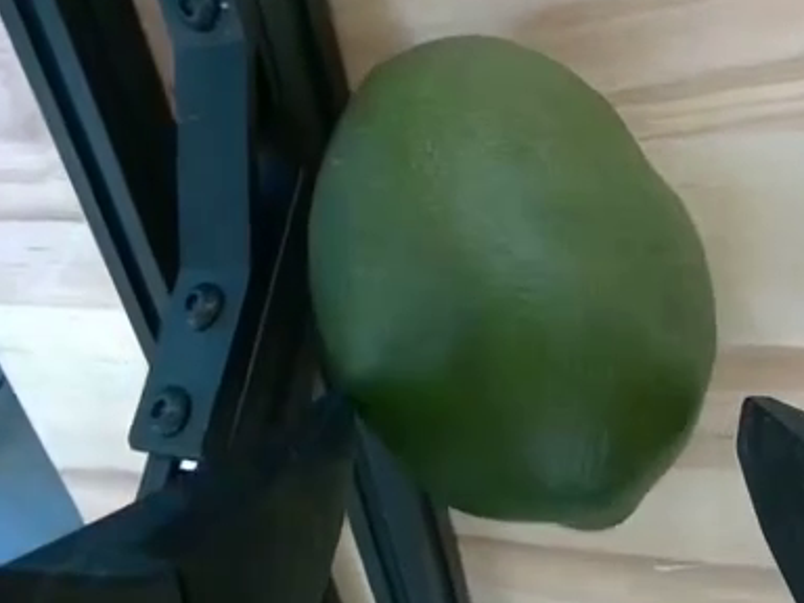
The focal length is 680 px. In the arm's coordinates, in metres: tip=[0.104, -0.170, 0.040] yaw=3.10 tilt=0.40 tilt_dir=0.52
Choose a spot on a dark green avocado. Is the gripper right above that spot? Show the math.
Dark green avocado: pixel (514, 279)
Where the gripper would land: (550, 424)
Offset right in the picture ≈ -0.005 m
Offset up in the picture ≈ 0.029 m
Picture right, in the arm's axes = (cos(yaw), sin(yaw)) = (cos(3.10), sin(3.10)) = (-0.999, 0.042)
Picture up, in the arm's axes = (-sin(yaw), cos(yaw)) = (-0.042, -0.999)
Move = offset right · picture right + offset up · picture up = -0.005 · (-0.999, 0.042) + 0.029 · (-0.042, -0.999) = (0.004, -0.029) m
Target = tip + move = (0.104, -0.170) + (0.004, -0.029) = (0.108, -0.199) m
Distance to move = √(0.004² + (-0.029)²) = 0.029 m
Lined up (within 0.02 m)? 0.029 ≥ 0.02, so no
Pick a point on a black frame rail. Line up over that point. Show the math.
Black frame rail: pixel (241, 237)
Where the gripper would land: (550, 424)
Offset right in the picture ≈ -0.052 m
Offset up in the picture ≈ 0.027 m
Picture right, in the arm's axes = (cos(yaw), sin(yaw)) = (cos(3.10), sin(3.10)) = (-0.999, 0.042)
Picture up, in the arm's axes = (-sin(yaw), cos(yaw)) = (-0.042, -0.999)
Move = offset right · picture right + offset up · picture up = -0.052 · (-0.999, 0.042) + 0.027 · (-0.042, -0.999) = (0.051, -0.029) m
Target = tip + move = (0.104, -0.170) + (0.051, -0.029) = (0.155, -0.199) m
Distance to move = √(0.051² + (-0.029)²) = 0.059 m
Lined up before the move (within 0.02 m)? 0.059 ≥ 0.02, so no
